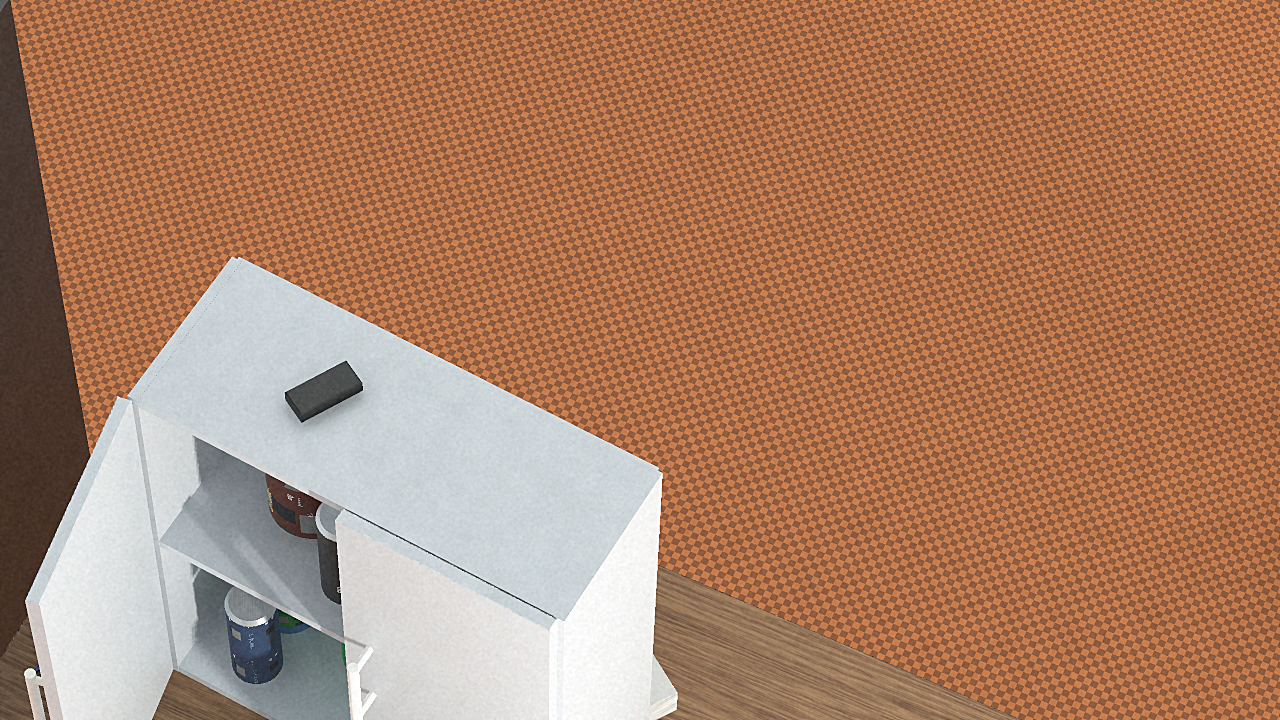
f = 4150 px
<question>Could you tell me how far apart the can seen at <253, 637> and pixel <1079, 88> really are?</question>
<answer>1.96 m</answer>
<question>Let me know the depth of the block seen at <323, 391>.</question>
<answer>3.84 m</answer>
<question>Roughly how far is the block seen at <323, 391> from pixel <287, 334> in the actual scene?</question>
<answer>0.08 m</answer>
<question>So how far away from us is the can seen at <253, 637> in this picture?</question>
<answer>4.19 m</answer>
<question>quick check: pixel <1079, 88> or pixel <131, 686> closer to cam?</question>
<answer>pixel <131, 686></answer>
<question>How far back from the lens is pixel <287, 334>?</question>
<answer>3.89 m</answer>
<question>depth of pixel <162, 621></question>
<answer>4.20 m</answer>
